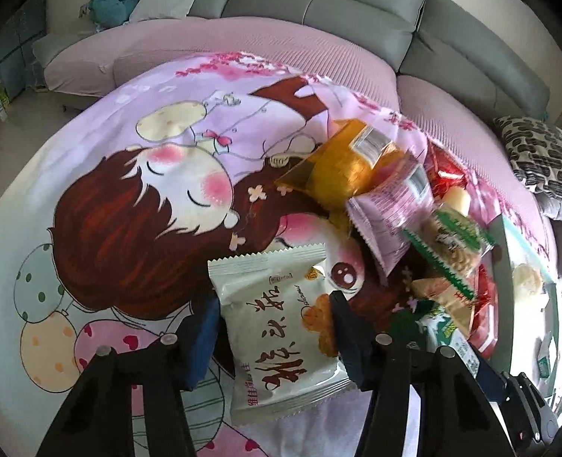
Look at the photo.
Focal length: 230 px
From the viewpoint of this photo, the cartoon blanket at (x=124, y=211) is 5.1 inches away.
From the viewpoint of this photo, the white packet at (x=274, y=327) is 3.9 inches away.
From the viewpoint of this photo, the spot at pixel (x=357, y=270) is 5.9 inches away.
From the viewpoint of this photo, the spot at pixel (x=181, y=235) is 5.3 inches away.
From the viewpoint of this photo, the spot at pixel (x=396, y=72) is 25.8 inches away.
